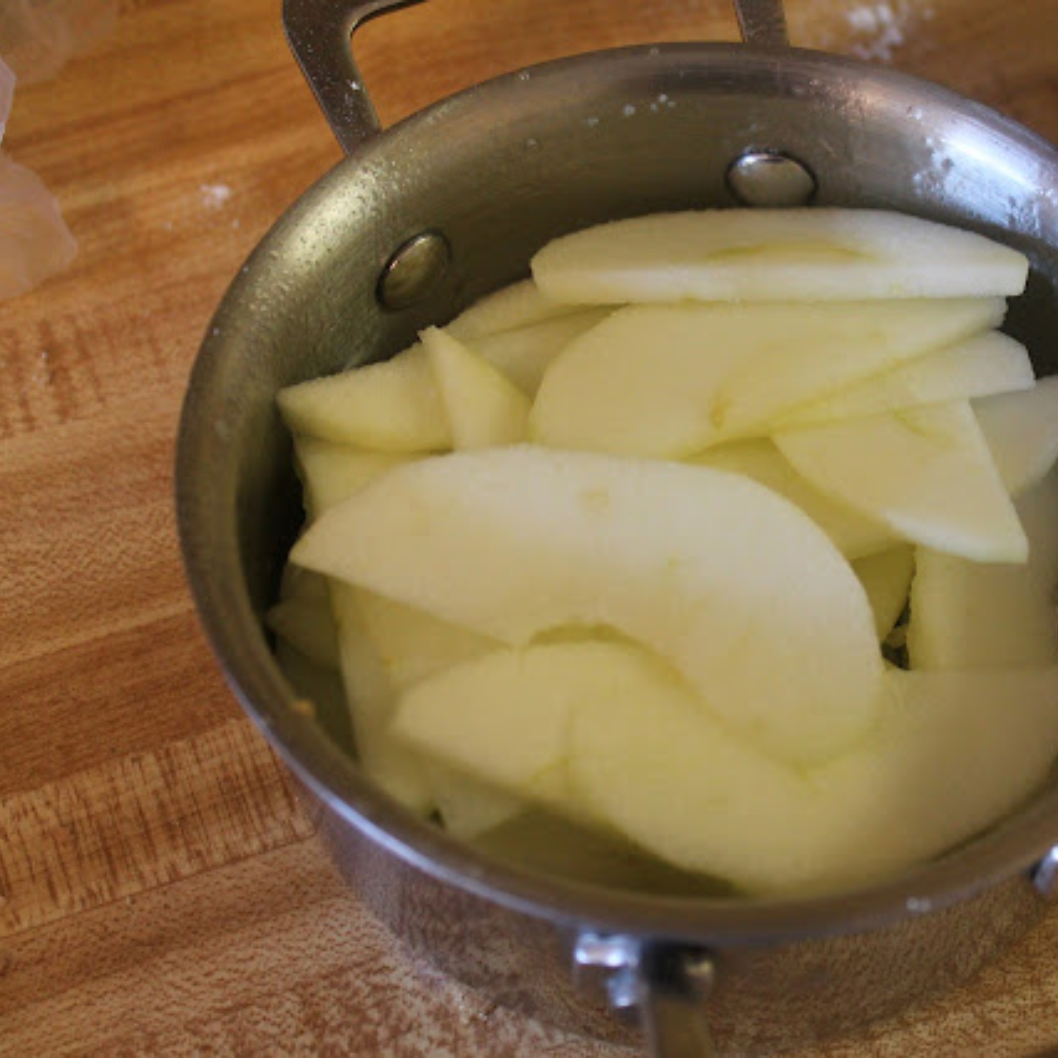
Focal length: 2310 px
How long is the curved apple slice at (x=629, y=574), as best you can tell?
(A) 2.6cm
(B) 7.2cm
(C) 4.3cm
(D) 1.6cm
(B)

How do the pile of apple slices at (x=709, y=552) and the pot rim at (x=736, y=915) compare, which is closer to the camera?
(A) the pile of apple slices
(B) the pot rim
(B)

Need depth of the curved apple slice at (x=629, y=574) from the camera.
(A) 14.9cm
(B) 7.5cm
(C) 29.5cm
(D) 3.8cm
(C)

